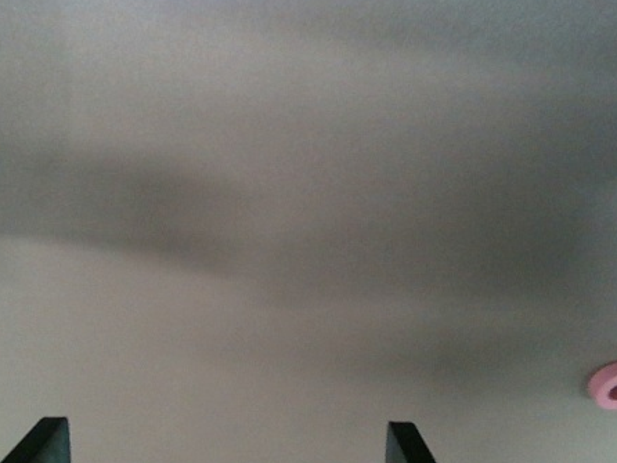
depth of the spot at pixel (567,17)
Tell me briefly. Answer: Somewhere near 19.3 cm.
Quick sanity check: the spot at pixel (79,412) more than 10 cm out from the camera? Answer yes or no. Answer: yes
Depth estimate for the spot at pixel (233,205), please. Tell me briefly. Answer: Close to 21.6 cm.
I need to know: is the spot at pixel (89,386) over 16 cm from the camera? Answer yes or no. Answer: yes
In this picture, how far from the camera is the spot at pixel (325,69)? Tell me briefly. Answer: Around 19.1 cm.
